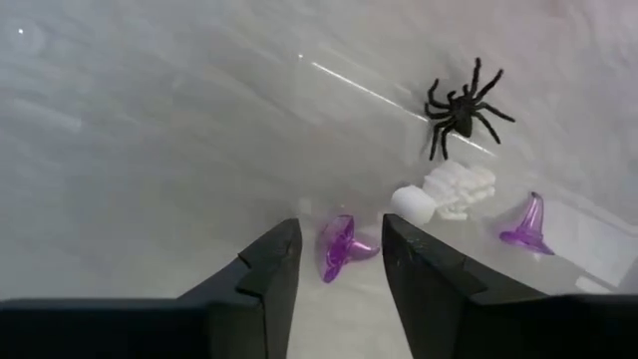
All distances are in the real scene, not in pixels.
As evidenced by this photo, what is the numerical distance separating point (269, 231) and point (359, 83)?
0.048m

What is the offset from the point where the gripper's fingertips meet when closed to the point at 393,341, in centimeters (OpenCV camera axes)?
(1.8, 4.2, 0.9)

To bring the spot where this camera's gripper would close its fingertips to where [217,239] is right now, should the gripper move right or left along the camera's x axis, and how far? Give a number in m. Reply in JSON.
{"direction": "left", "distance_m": 0.038}

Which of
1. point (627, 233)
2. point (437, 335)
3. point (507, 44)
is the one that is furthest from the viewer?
point (627, 233)

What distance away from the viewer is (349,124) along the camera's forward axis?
3.59 inches

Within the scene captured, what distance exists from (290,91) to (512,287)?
0.067m

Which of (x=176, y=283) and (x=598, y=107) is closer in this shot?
(x=176, y=283)

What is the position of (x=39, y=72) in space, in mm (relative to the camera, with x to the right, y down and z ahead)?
(-60, -23, 69)

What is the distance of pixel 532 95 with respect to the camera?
0.105 metres

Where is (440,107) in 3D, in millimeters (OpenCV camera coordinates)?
(36, -21, 95)

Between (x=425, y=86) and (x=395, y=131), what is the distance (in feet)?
0.051

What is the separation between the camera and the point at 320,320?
10.7 cm

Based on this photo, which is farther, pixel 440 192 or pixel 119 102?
pixel 440 192

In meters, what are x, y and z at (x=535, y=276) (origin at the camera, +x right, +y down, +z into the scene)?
(0.089, 0.040, 0.130)

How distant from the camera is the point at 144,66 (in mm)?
74

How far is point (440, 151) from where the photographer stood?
102mm

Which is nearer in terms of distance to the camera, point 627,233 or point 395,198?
point 395,198

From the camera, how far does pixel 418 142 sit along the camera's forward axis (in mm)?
98

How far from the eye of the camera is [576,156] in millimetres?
118

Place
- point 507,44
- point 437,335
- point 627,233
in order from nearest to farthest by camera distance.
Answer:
point 437,335 < point 507,44 < point 627,233

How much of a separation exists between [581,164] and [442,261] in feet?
0.288

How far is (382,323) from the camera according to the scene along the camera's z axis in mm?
115

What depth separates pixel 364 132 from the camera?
93mm

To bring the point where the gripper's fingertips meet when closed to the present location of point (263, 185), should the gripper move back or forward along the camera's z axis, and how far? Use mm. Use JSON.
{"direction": "back", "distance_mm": 20}

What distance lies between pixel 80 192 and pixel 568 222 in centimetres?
16.5

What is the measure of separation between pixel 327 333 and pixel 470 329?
6.1 centimetres

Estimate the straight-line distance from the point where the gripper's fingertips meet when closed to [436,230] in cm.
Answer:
3.0
